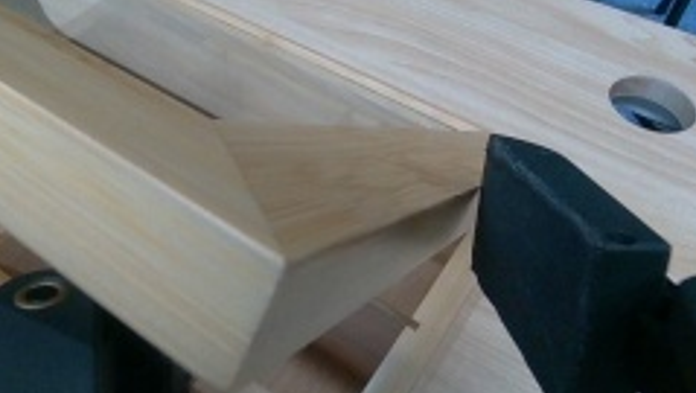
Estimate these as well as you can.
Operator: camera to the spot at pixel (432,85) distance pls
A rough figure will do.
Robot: 40 cm
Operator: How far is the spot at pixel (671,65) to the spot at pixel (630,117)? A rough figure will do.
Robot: 5 cm
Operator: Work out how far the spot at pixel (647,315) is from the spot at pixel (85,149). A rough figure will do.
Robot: 7 cm
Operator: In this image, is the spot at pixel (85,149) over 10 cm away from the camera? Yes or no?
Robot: no
